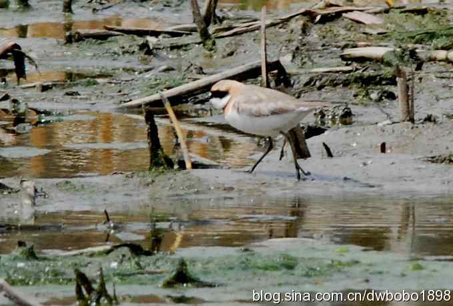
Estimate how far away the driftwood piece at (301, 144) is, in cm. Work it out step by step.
Opposite edges: (294, 127), (305, 159)
Physical span ≈ 27.2 cm
Span in pixels = √((305 − 294)² + (159 − 127)²) = 34 px
Focal length ≈ 1170 px
Depth = focal length × physical span ÷ span in pixels = 1170 × 27.2 ÷ 34 = 936.0 cm
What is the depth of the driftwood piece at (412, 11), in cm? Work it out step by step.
Opposite edges: (400, 11), (428, 11)
Physical span ≈ 38.0 cm
Span in pixels = 428 − 400 = 28 px
Depth = focal length × physical span ÷ span in pixels = 1170 × 38.0 ÷ 28 = 1587.9 cm
